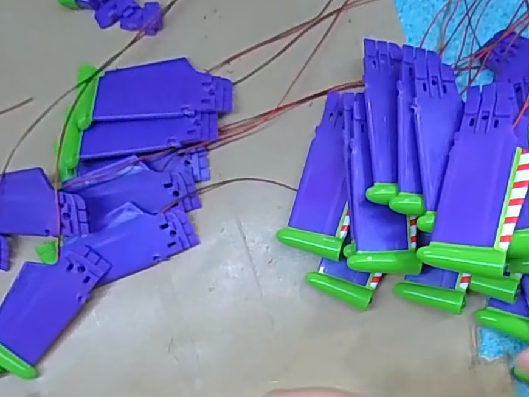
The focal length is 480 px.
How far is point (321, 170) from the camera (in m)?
0.255
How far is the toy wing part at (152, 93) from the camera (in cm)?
27.1
